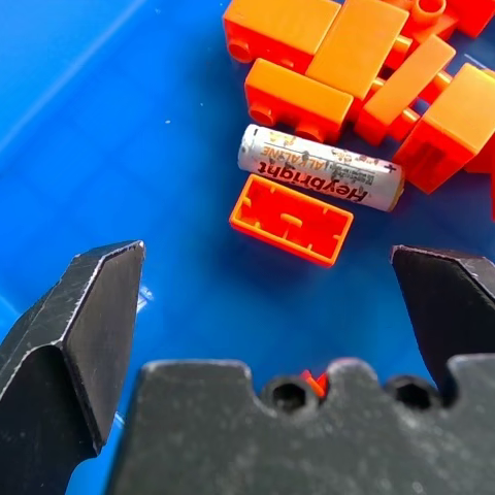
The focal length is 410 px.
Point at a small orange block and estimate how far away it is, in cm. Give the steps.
Location: (273, 213)
Endpoints: (238, 199), (342, 242)
Size in pixels = sqrt((342 - 238)^2 + (242 - 199)^2) = 113 px
True size ≈ 3.1 cm
Distance = focal length * true size / size in pixels = 410 * 3.1 / 113 = 11.2 cm
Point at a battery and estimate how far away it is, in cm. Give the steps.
Location: (361, 179)
Endpoints: (240, 145), (402, 190)
Size in pixels = sqrt((402 - 240)^2 + (190 - 145)^2) = 168 px
True size ≈ 4.7 cm
Distance = focal length * true size / size in pixels = 410 * 4.7 / 168 = 11.5 cm
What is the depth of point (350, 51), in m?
0.116
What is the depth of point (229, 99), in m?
0.135
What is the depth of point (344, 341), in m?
0.117
